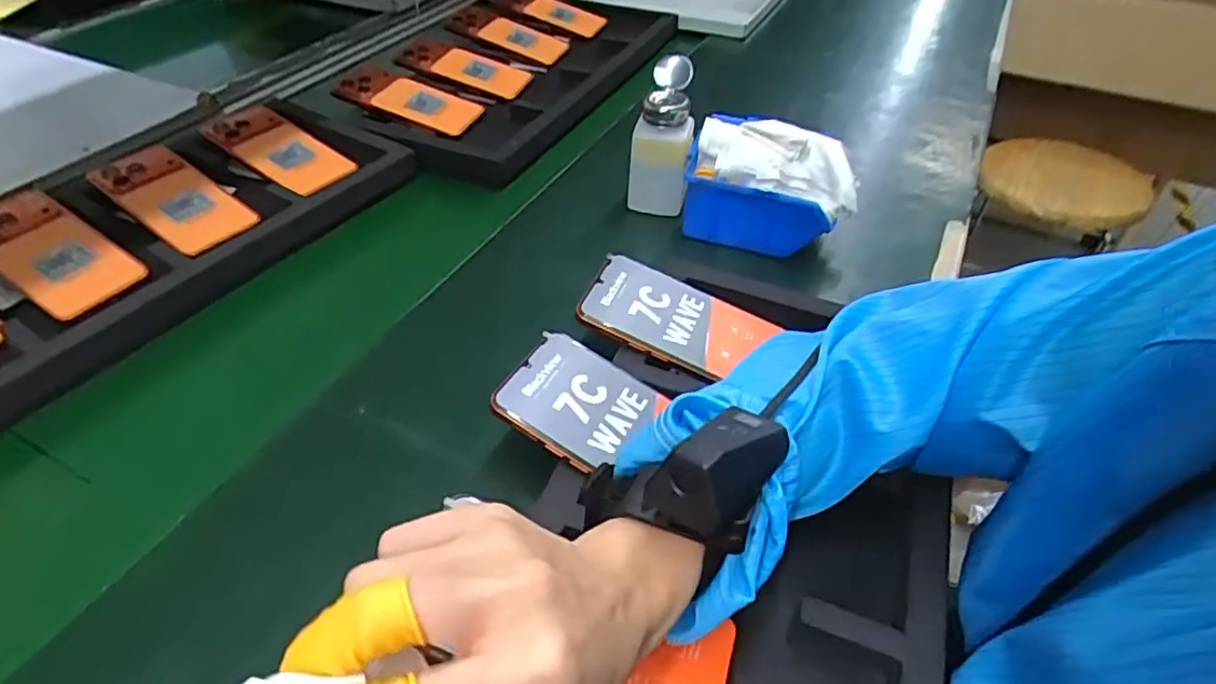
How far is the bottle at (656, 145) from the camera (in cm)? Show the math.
Opposite edges: (676, 54), (652, 215)
Real span: about 15.0 cm
Span in pixels = sqrt((676 - 652)^2 + (215 - 54)^2) = 163 px
Focal length: about 650 px
Distance = focal length * real span / span in pixels = 650 * 15.0 / 163 = 59.8 cm
